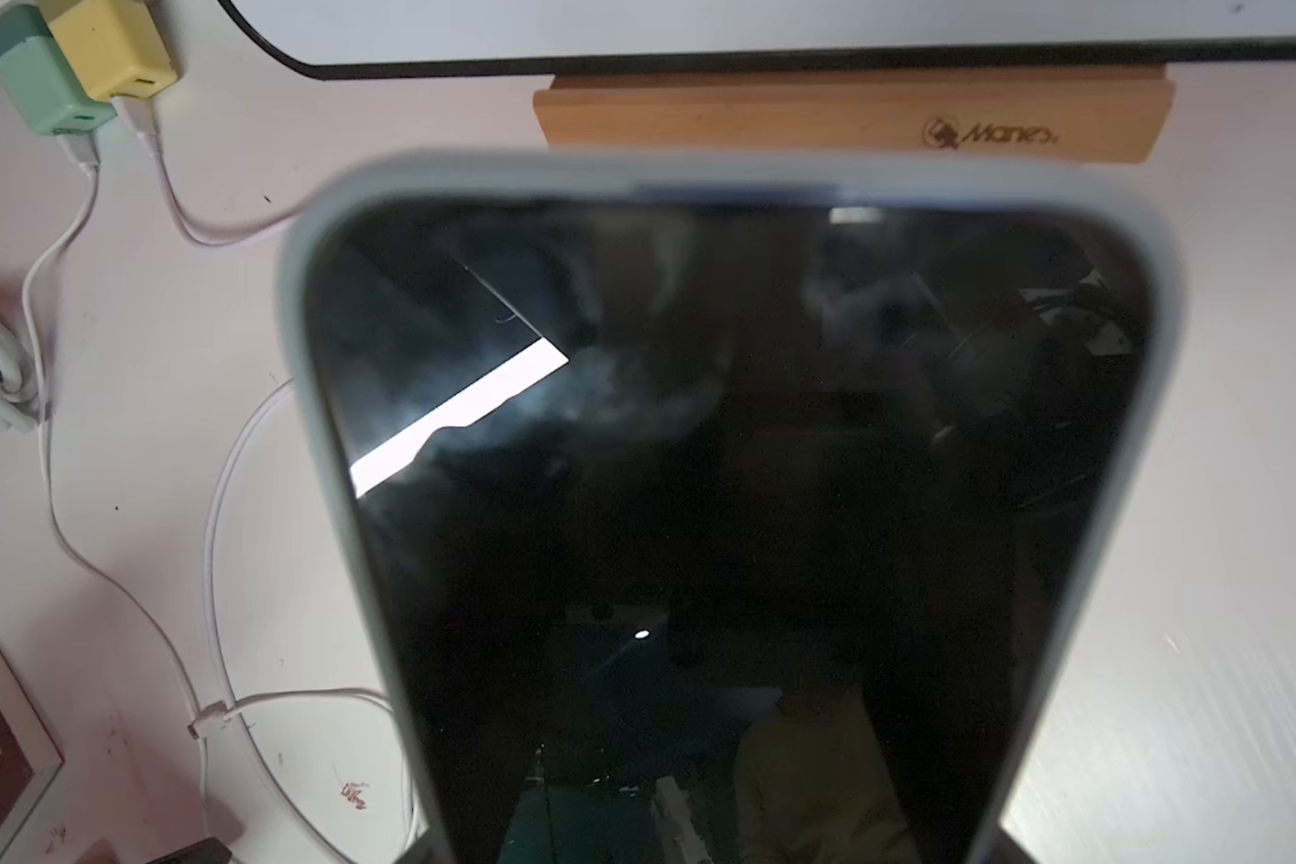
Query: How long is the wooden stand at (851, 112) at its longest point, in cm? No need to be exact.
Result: 19 cm
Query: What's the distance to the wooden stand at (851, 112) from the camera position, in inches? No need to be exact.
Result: 7 in
